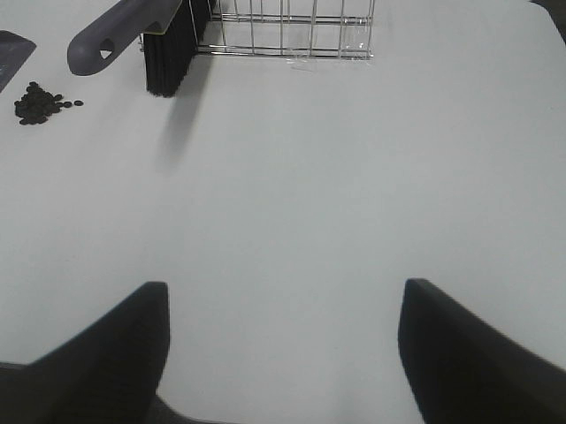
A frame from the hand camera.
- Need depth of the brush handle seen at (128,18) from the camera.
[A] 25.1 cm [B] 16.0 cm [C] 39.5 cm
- C
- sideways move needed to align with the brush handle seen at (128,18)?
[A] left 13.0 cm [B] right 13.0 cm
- A
